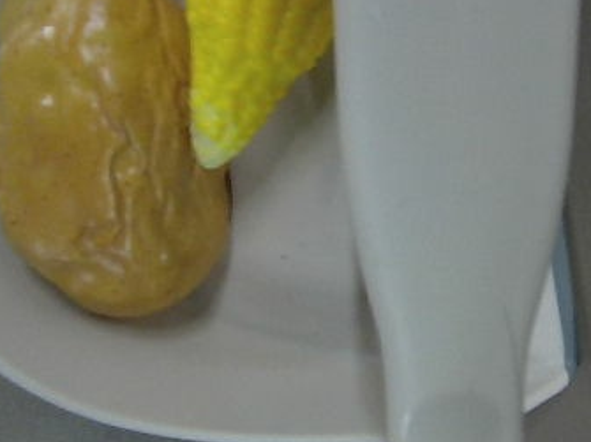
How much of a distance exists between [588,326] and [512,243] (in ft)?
0.31

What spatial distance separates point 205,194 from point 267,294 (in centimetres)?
3.4

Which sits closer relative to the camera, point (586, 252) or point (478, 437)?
point (478, 437)

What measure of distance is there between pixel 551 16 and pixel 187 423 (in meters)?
0.14

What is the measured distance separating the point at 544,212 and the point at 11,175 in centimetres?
14.6

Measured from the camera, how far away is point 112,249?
8.39 inches

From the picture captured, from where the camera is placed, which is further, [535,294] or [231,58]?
[231,58]

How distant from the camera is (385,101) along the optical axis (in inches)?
4.57

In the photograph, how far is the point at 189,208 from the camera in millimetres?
218

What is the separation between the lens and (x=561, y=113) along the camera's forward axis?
117 mm

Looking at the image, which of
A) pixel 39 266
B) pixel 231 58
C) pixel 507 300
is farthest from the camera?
pixel 39 266

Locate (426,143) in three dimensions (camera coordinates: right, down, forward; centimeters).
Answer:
(1.9, -1.1, 11.6)

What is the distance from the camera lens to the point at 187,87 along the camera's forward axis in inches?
8.32

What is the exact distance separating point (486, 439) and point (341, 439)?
78 mm

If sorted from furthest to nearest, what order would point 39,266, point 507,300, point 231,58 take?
1. point 39,266
2. point 231,58
3. point 507,300

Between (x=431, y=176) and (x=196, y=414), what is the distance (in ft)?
0.37

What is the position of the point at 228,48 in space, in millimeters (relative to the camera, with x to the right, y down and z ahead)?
(-16, -41, 193)

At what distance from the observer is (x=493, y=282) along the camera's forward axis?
11.9cm

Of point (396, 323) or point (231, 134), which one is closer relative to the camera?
point (396, 323)

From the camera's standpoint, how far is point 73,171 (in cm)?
20.9

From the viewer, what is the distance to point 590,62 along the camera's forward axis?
0.19 m

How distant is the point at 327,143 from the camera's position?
0.727 ft

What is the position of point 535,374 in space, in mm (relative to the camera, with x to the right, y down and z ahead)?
(61, 39, 206)
